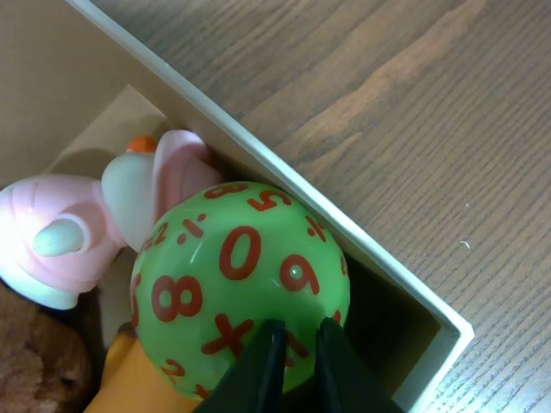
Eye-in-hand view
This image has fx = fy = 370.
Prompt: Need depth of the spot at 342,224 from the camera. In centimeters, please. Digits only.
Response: 9

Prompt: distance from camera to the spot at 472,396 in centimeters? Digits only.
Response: 17

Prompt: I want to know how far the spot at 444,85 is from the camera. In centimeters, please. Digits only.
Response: 20

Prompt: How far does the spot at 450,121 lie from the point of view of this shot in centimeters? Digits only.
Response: 19

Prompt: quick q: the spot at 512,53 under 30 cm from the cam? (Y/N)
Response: Y

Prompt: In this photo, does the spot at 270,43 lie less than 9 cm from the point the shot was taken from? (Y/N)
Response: N

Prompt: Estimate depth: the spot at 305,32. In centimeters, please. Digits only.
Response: 21

